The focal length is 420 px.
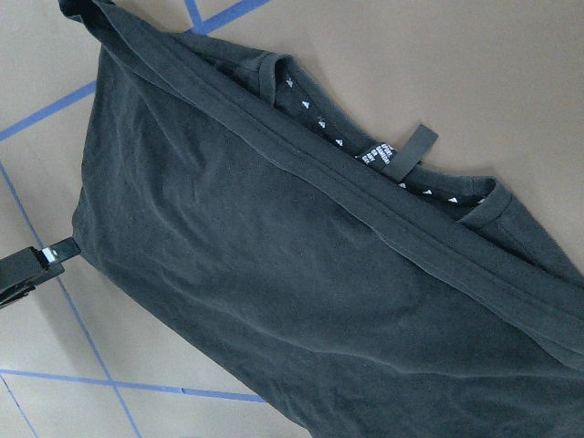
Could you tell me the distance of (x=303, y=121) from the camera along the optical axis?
0.34 m

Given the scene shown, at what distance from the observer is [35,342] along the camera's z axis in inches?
28.75

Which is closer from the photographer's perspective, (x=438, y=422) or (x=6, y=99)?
(x=438, y=422)

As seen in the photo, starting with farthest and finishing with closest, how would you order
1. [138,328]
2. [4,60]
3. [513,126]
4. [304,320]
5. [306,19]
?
[138,328] → [4,60] → [304,320] → [306,19] → [513,126]

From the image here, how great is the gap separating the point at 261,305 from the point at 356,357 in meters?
0.11

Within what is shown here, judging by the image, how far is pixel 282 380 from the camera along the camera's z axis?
463mm

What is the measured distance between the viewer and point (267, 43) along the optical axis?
33.2cm

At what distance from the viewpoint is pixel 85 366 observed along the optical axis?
0.68m

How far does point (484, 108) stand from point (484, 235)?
0.299 ft

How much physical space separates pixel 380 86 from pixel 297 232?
0.470 ft

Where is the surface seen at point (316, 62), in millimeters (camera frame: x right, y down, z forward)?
(17, -118, 320)

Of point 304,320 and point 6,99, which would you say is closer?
point 304,320

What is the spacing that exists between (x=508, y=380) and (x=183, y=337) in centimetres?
35.1

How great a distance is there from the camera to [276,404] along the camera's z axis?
48.2cm

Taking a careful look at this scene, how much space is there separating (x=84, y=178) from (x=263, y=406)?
345mm

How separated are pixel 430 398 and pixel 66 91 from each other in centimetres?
48.1

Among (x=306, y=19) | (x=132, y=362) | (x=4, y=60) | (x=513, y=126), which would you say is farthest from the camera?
(x=132, y=362)

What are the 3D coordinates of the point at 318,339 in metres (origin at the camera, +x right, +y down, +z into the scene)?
(0.025, 0.119, 0.410)

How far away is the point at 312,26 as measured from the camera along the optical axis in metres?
0.31

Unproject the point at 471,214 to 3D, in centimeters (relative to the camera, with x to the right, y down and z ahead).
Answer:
(12.8, -0.2, 30.4)

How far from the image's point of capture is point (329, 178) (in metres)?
0.34

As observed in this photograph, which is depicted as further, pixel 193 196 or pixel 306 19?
pixel 193 196

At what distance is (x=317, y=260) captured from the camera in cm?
38.0
